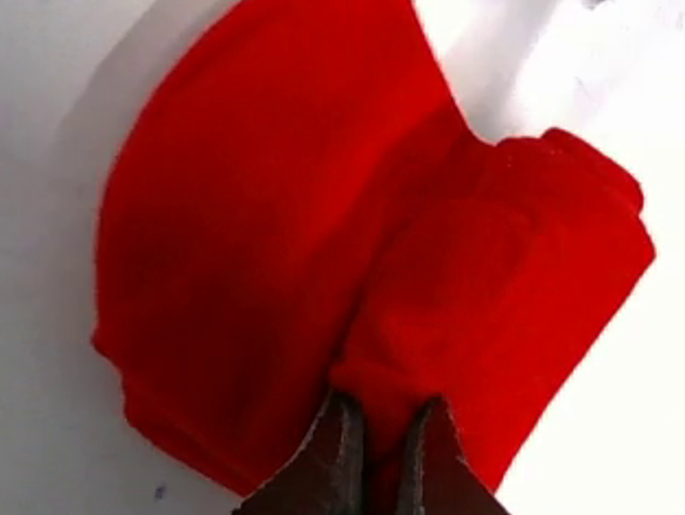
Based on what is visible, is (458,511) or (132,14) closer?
(458,511)

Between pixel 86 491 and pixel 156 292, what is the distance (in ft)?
0.107

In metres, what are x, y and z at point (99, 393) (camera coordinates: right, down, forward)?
(-0.037, 0.021, 0.134)

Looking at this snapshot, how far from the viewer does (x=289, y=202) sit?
0.141 meters

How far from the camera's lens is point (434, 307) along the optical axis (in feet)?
0.450

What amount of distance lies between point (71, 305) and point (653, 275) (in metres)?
0.162

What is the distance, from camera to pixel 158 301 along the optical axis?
13.3 centimetres

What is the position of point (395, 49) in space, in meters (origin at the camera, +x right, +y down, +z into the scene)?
(0.010, -0.036, 0.153)

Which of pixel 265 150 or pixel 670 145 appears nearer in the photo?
pixel 265 150

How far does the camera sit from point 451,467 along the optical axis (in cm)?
10.5

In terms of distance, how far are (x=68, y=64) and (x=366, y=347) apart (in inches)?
2.35

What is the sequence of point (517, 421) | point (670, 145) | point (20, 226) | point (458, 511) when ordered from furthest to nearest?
point (670, 145) → point (517, 421) → point (20, 226) → point (458, 511)

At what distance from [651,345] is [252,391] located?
0.142 meters

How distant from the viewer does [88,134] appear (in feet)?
0.424

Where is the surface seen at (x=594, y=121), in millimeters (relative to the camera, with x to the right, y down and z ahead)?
(62, -33, 207)

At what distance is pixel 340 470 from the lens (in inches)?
4.10

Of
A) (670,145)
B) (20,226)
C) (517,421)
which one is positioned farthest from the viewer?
(670,145)

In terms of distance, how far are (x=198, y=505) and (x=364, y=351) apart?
0.133 feet

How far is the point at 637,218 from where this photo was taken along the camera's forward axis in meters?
0.150

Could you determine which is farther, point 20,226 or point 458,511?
point 20,226

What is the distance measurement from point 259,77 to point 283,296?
3.5 centimetres

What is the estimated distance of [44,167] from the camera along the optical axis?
0.413 feet

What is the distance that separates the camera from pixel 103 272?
130mm
